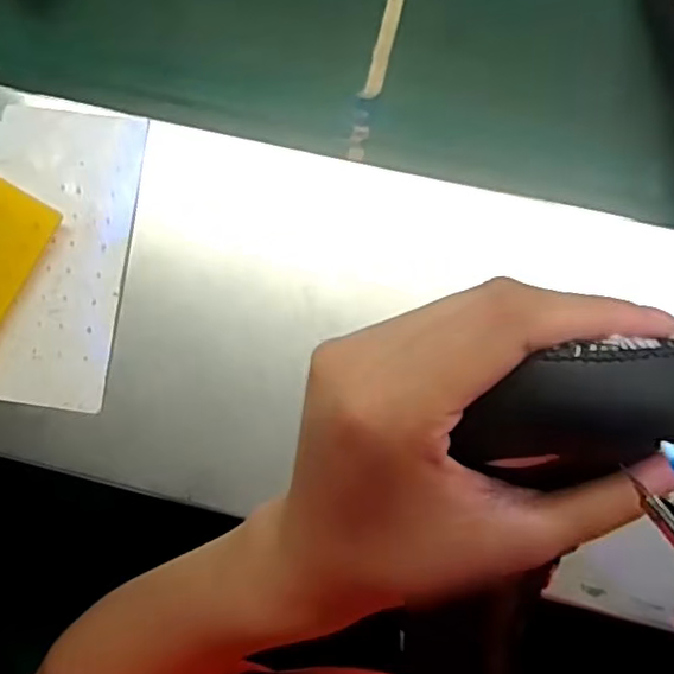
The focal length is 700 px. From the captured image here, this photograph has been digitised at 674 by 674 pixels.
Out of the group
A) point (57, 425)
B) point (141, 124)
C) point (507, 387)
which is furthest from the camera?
point (141, 124)

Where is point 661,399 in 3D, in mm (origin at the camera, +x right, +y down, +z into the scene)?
(81, 16, 182)

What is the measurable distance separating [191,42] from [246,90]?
5.4 centimetres

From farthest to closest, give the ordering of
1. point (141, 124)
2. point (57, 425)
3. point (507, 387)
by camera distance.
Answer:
point (141, 124) → point (57, 425) → point (507, 387)

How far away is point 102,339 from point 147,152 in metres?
0.126

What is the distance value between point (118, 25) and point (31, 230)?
6.66 inches

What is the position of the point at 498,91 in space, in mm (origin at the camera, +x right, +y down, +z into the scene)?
(107, -162, 493)

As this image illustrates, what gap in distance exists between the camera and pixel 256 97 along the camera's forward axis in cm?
49.0

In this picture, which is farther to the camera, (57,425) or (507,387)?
(57,425)

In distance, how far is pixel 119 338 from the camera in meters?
0.434

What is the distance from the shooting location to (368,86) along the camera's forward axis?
1.612ft

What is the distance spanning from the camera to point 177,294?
0.438m

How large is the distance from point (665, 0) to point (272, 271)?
302mm

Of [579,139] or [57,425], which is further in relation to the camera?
[579,139]

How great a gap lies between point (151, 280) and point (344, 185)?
0.137 m

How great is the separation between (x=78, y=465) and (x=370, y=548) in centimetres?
28.1

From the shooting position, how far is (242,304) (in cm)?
43.6

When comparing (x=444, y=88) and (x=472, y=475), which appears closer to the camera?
(x=472, y=475)

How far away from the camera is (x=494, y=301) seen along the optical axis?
176 millimetres

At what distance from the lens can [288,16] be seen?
504 mm

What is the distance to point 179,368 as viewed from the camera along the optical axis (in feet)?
1.419

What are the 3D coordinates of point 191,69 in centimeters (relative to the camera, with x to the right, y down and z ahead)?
(-10.1, -18.4, 49.2)

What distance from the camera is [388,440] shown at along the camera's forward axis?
0.169 meters
